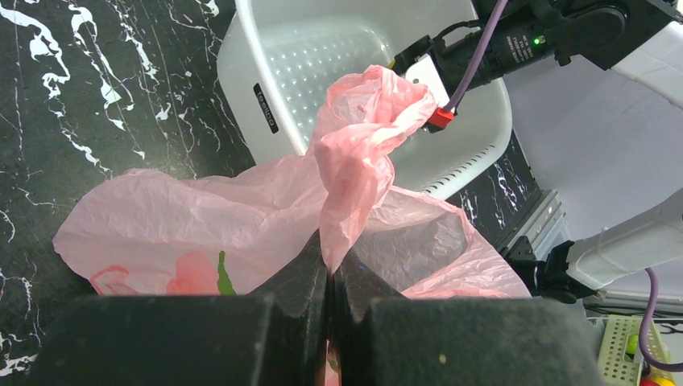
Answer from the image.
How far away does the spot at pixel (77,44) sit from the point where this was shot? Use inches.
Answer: It's about 12.6 inches away.
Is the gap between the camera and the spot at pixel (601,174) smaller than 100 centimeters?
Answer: Yes.
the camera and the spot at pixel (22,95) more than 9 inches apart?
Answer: Yes.
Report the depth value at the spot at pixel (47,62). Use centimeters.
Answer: Around 30.5 centimeters.
